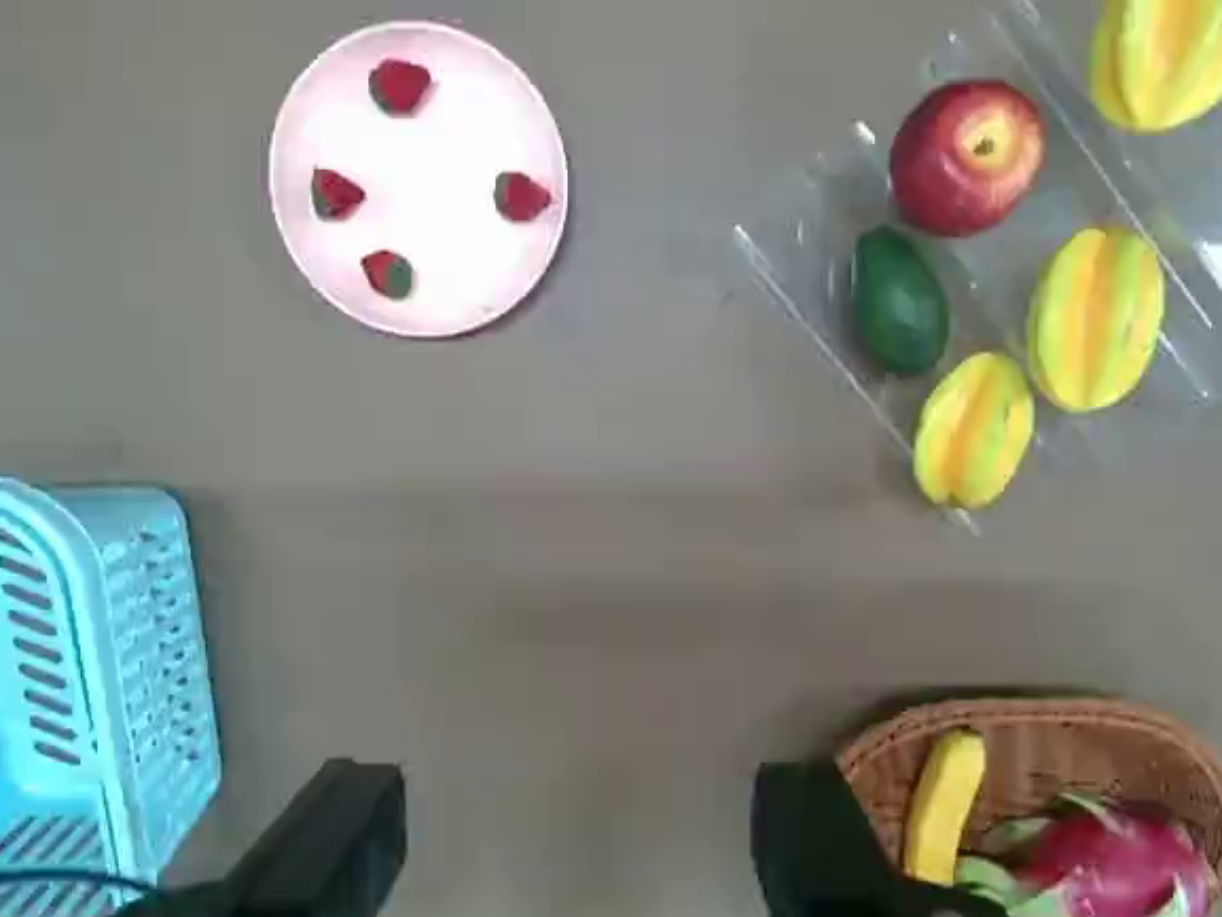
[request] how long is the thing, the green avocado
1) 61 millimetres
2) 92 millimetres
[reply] 2)
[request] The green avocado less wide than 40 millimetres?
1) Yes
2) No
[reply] 2)
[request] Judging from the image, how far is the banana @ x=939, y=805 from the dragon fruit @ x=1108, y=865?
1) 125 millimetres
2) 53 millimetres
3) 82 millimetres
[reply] 1)
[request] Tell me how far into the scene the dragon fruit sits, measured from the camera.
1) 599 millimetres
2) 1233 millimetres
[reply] 1)
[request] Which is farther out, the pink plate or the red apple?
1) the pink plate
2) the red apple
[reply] 1)
